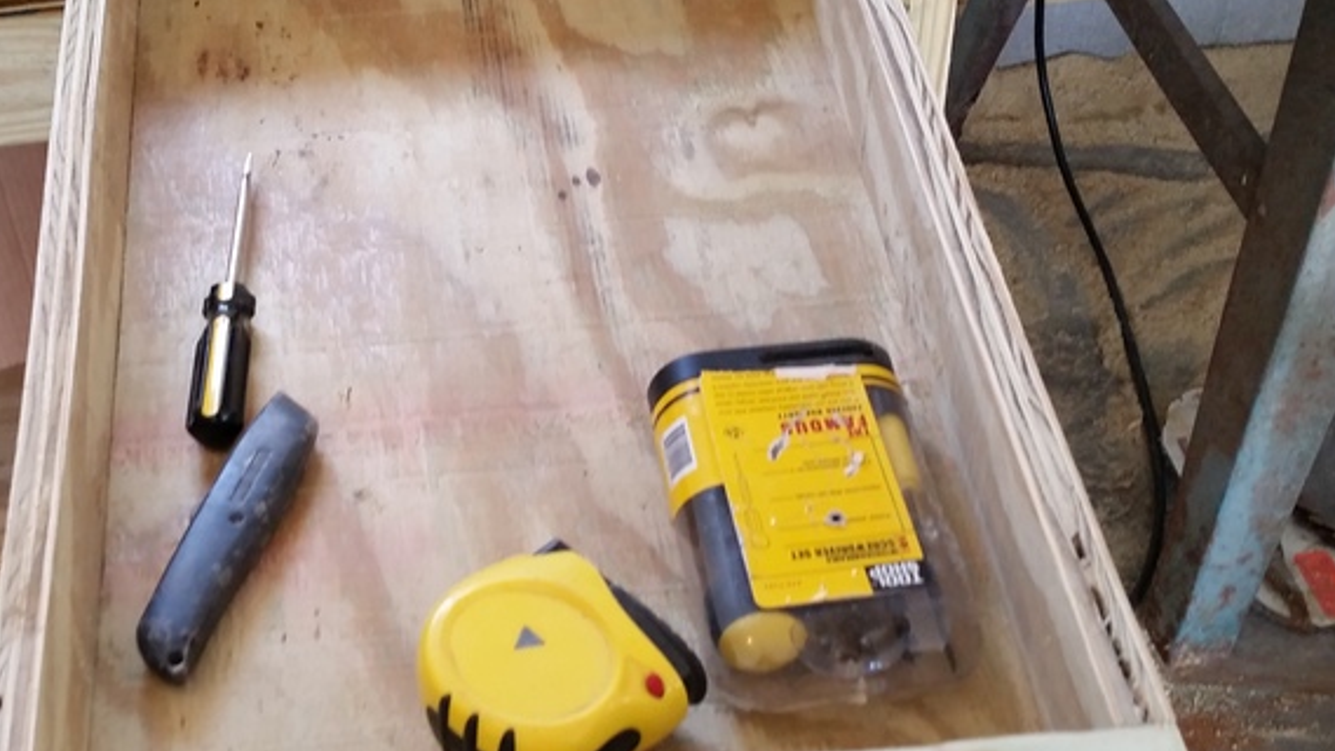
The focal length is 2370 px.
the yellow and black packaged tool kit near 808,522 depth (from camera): 88.3 cm
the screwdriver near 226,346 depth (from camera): 98.6 cm
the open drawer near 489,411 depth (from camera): 98.4 cm
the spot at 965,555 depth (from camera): 89.7 cm
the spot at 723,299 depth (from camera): 101.8 cm
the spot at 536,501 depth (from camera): 94.8 cm
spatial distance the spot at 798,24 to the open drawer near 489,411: 29.0 cm
